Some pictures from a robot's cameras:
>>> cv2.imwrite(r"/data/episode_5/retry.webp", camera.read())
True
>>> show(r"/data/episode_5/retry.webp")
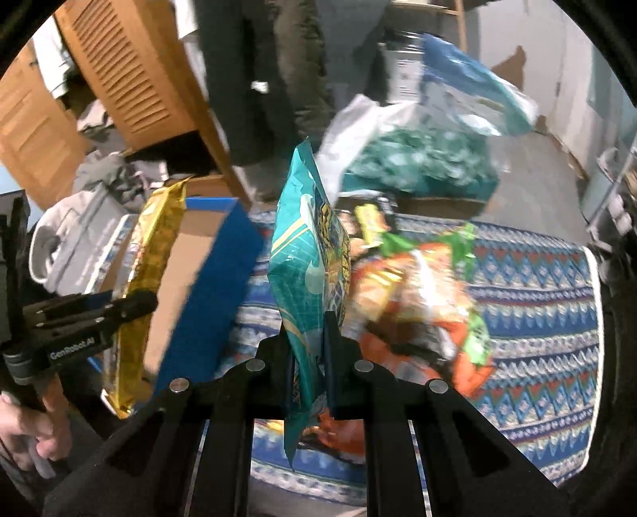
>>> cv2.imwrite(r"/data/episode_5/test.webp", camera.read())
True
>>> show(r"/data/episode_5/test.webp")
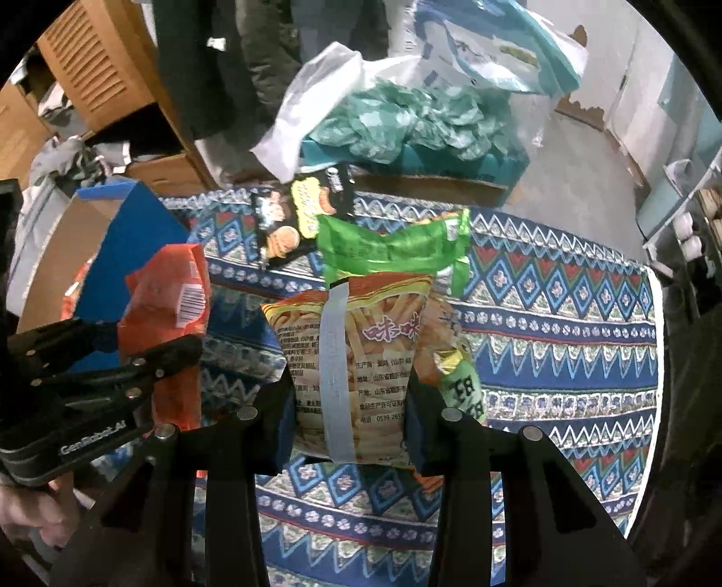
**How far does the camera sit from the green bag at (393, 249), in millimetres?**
roughly 207 millimetres

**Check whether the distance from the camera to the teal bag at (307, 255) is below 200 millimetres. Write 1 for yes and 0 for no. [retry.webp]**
1

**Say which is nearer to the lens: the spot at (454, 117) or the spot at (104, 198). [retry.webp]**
the spot at (454, 117)

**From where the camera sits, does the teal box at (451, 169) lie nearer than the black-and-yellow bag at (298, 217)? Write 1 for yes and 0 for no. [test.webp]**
0

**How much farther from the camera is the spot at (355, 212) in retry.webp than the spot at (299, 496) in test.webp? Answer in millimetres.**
156 millimetres

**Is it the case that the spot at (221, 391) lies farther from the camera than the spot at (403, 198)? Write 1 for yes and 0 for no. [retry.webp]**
0

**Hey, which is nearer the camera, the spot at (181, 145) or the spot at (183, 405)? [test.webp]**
the spot at (183, 405)

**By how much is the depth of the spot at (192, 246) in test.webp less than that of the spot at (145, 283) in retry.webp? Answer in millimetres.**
28 millimetres

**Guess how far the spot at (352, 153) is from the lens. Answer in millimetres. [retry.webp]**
roughly 453 millimetres

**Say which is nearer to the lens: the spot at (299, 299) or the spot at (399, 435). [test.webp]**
the spot at (399, 435)

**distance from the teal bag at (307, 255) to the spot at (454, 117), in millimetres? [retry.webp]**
roughly 403 millimetres

